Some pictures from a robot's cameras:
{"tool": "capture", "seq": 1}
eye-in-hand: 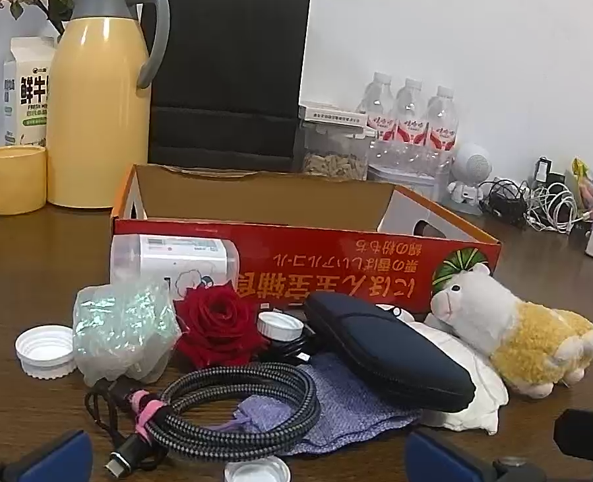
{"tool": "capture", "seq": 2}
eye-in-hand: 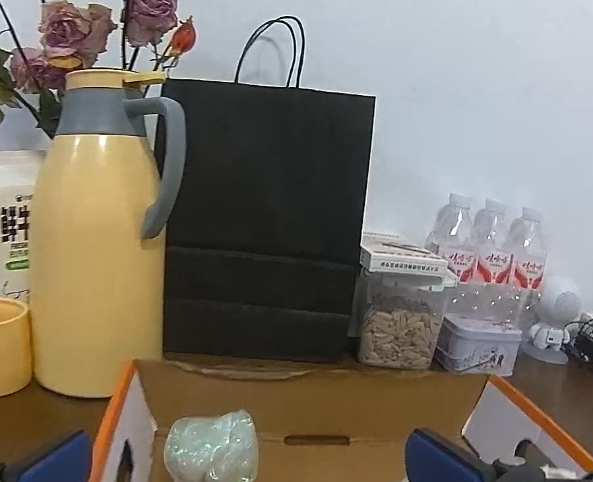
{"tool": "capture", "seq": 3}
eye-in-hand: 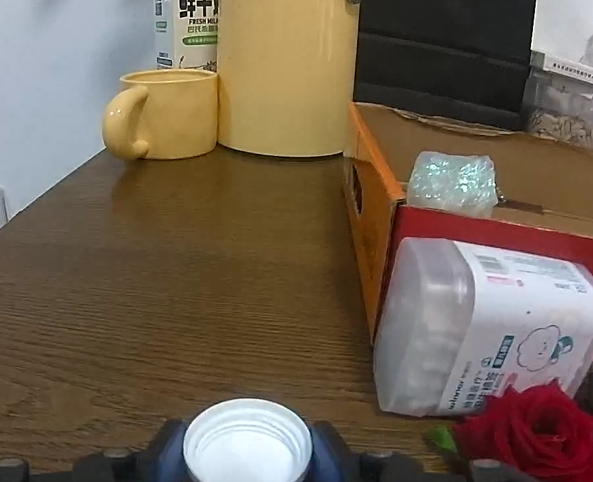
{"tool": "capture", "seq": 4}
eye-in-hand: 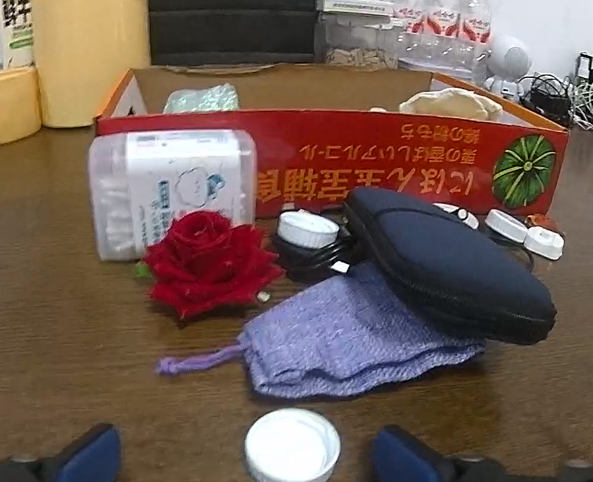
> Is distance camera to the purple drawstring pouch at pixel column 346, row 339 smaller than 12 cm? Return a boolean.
false
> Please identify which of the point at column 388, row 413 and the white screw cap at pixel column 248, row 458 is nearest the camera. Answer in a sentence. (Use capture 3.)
The white screw cap at pixel column 248, row 458 is closer to the camera.
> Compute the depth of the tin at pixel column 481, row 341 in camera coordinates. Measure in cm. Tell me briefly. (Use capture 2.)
Roughly 59.9 cm.
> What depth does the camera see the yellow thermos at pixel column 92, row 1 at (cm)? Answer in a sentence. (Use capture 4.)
It's roughly 45.7 cm from the lens.
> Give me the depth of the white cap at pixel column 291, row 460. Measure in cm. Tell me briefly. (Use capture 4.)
Around 14.1 cm.
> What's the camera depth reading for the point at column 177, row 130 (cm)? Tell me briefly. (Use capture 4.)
25.3 cm, roughly.
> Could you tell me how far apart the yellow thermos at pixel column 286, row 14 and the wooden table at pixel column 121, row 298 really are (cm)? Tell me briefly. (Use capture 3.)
Around 30.1 cm, point to point.
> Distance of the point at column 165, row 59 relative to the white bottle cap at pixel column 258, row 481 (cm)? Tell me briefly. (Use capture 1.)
Around 65.1 cm, point to point.
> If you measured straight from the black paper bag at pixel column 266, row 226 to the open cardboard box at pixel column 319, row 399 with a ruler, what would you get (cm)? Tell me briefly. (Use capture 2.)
23.7 cm or so.
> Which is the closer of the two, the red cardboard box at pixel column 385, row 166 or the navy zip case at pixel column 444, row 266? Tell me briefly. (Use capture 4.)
Looks like the navy zip case.
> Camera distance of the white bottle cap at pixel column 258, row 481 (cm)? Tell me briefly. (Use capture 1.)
20.2 cm or so.
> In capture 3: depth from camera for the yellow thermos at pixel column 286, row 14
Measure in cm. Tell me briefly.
41.3 cm or so.
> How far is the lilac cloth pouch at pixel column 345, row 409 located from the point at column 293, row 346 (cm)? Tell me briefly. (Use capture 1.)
About 6.5 cm, straight-line.
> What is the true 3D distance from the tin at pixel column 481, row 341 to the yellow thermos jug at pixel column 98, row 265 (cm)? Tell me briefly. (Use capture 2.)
Best guess: 46.8 cm.
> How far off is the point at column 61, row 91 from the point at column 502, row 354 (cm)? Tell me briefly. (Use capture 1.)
Around 55.5 cm, point to point.
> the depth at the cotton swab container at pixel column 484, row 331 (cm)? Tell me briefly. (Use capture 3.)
Around 15.5 cm.
